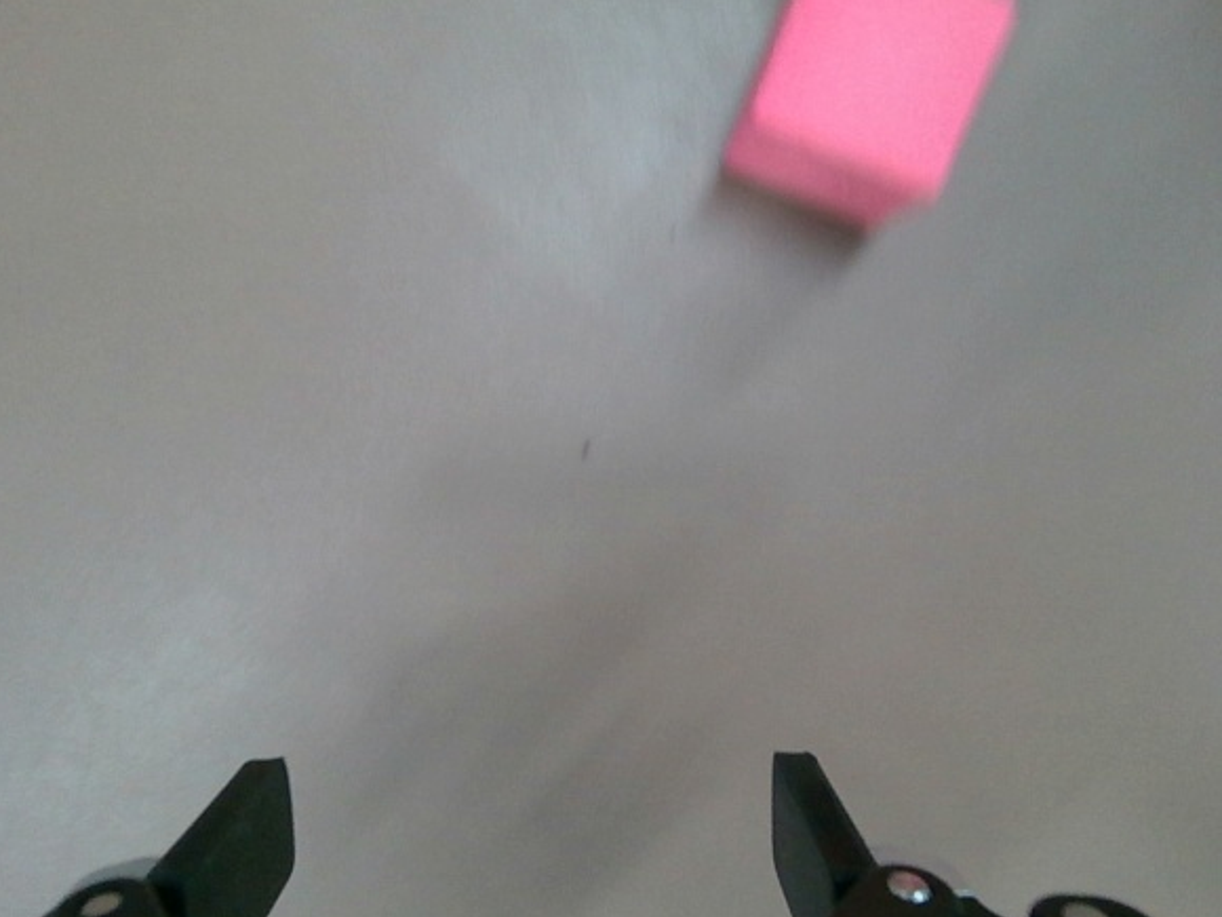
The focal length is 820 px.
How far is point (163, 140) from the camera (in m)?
0.298
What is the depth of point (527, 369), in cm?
31.1
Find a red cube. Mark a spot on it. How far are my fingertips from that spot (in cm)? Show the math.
Where the fingertips would meet: pixel (532, 768), depth ~ 16.4 cm
Red cube: pixel (873, 87), depth ~ 24.2 cm
Ahead = object depth - fingertip depth = 24.2 - 16.4 = 7.8 cm
Right of the fingertips ~ 9.6 cm
Down from the fingertips ~ -17.4 cm
Distance = sqrt(ahead**2 + right**2 + down**2) = sqrt(7.8**2 + 9.6**2 + (-17.4)**2) = 21.3 cm
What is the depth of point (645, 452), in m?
0.315
